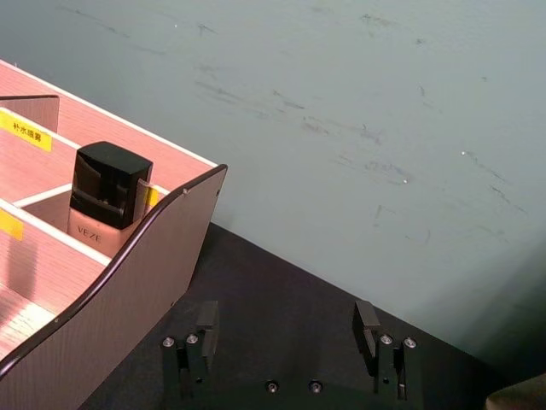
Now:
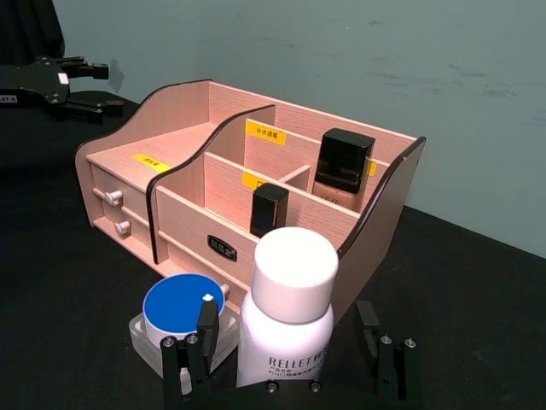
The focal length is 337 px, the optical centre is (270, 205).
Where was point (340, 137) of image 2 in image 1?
[102, 157]
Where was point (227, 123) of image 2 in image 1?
out of view
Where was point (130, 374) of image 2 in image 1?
out of view
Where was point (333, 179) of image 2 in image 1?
[93, 209]
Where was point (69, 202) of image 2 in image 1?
out of view
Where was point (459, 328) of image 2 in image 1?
[244, 380]
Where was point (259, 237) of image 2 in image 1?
out of view
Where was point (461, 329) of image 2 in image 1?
[247, 381]
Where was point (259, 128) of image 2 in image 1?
[17, 124]
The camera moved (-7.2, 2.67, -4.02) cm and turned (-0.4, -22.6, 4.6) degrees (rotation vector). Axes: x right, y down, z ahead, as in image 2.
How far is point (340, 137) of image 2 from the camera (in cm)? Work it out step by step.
Match in image 1: (102, 157)
Lens distortion: small
Corrected for the turn = (102, 157) rotated by (0.4, 22.6, -4.6) degrees = (244, 167)
Shift in x = 244 − 340 = -96 px
Pixels from centre = 244 − 270 = -26 px
Depth = (focal length × move right − pixels from centre × move ahead) / shift = (337 × (-7.2) − (-26) × (-4.02)) / (-96) = (-2426.4 − 104.52) / (-96) = -2530.92 / (-96) = 26.4 cm
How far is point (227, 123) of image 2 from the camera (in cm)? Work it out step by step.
Match in image 1: out of view, so can't triangulate
Depth by eye ≈ 32.7 cm
